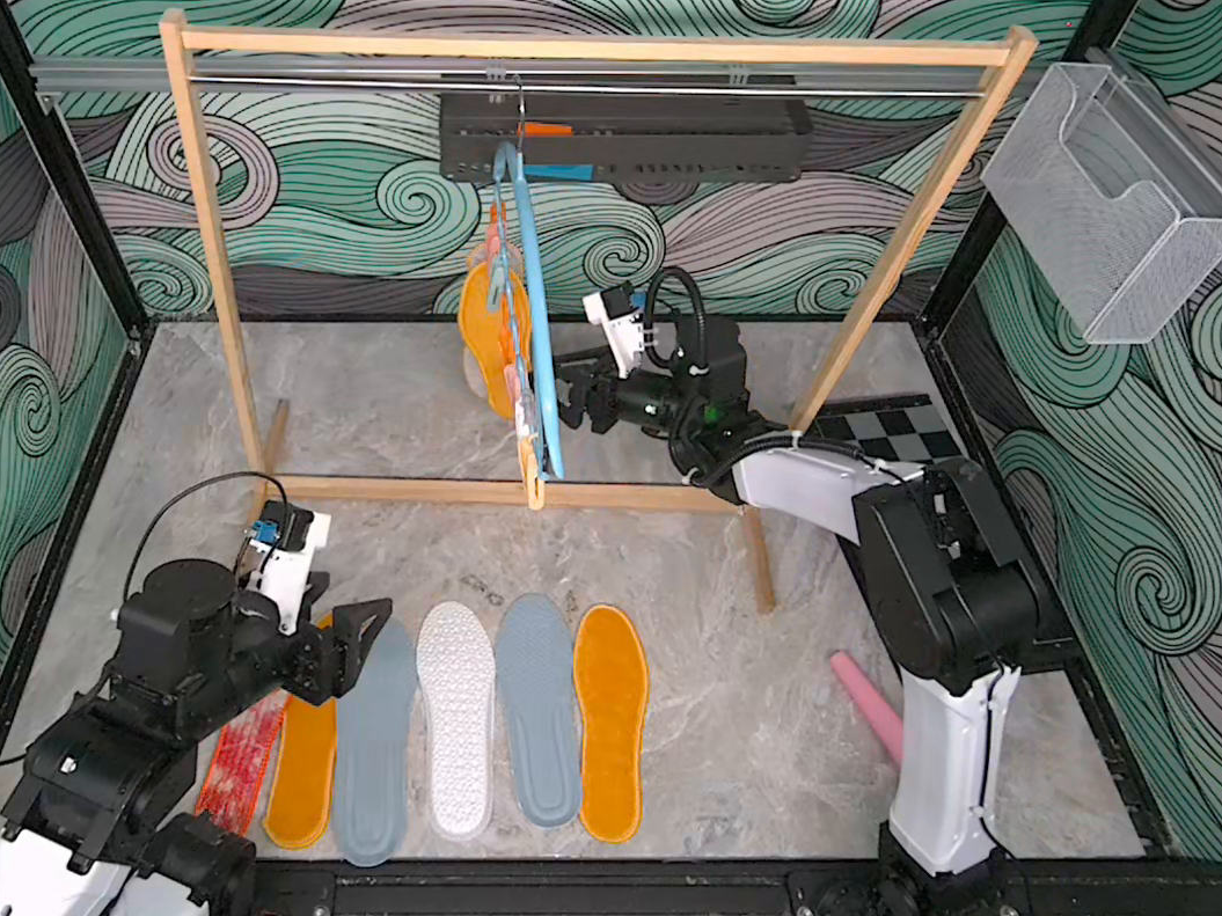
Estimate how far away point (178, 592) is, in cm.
53.1
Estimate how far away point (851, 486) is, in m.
0.60
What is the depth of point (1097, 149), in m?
0.93
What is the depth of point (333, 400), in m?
1.15
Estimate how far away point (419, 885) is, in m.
0.79
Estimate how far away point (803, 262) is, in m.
1.21
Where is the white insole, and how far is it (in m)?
(456, 666), 0.897 m
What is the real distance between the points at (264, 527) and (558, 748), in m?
0.42
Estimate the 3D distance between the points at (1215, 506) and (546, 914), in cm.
73.9
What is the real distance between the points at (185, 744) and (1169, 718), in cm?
94.4
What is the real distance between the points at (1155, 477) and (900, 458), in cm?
24.4
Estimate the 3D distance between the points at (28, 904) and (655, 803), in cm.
56.2
